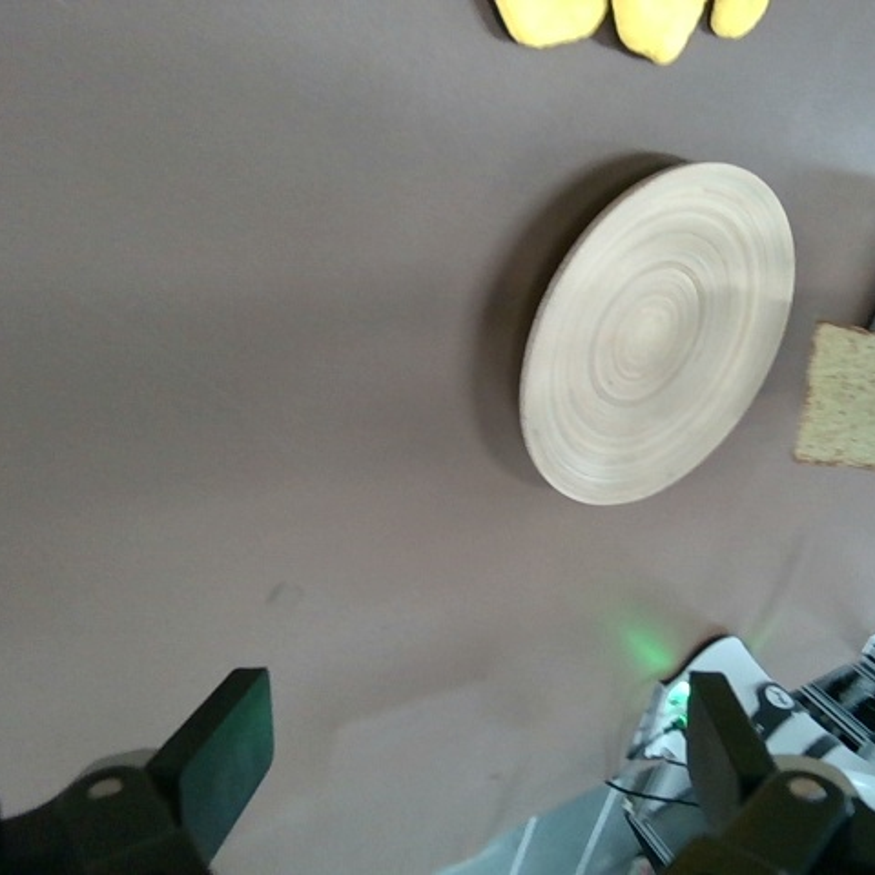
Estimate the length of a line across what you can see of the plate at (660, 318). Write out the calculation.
Physical span ~ 29.2 cm
Edges: (574, 498), (739, 167)
Apparent span = sqrt((739 - 574)**2 + (498 - 167)**2) = 370 px
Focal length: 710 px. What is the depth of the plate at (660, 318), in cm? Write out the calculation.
Depth = focal length * physical span / apparent span = 710 * 29.2 / 370 = 56.0 cm
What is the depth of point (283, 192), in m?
0.396
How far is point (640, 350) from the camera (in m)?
0.612
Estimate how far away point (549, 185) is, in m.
0.494
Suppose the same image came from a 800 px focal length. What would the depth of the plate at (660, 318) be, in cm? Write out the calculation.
Depth = focal length * physical span / apparent span = 800 * 29.2 / 370 = 63.1 cm
